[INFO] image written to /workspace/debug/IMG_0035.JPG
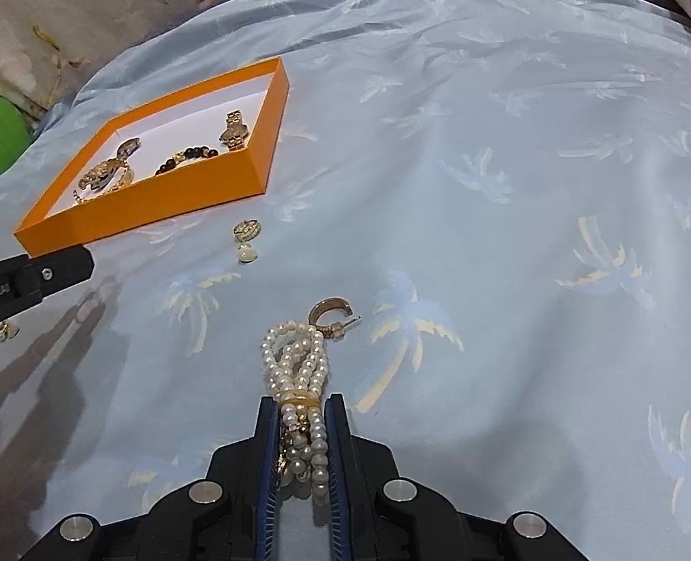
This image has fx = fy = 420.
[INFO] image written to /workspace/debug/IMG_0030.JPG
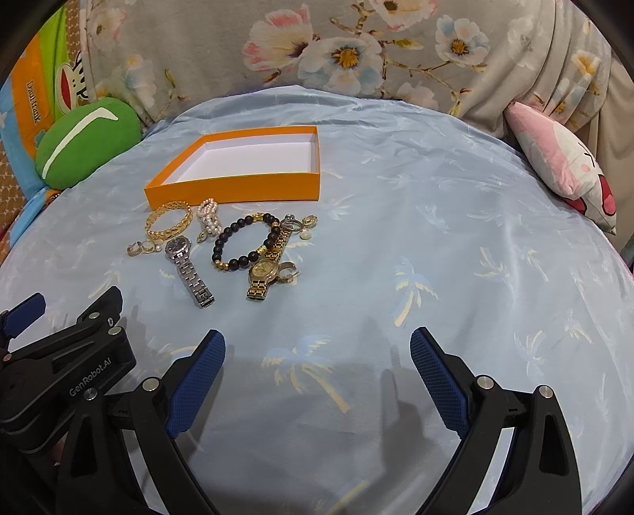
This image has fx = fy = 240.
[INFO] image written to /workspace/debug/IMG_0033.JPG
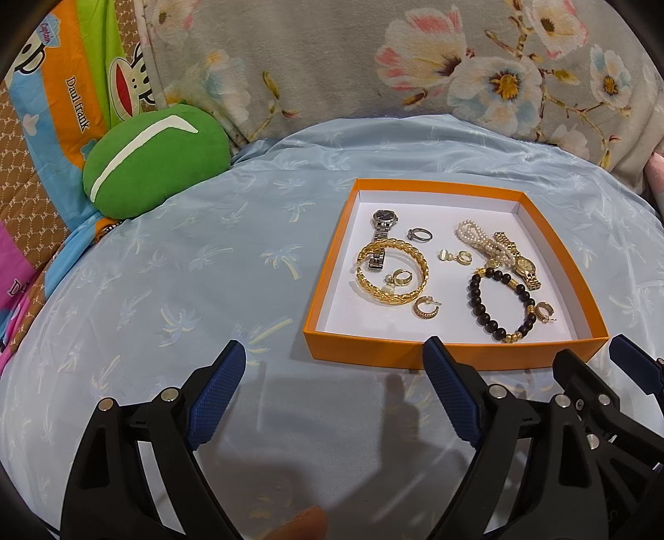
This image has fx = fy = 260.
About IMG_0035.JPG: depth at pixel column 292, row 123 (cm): 31.5
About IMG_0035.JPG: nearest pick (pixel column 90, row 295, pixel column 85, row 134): pixel column 90, row 295
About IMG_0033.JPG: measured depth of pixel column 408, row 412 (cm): 11.7
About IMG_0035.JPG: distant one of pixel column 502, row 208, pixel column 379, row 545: pixel column 502, row 208
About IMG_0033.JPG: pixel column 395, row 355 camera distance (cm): 13.0
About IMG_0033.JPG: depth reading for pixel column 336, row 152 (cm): 42.6
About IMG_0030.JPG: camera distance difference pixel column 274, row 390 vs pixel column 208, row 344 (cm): 2.3
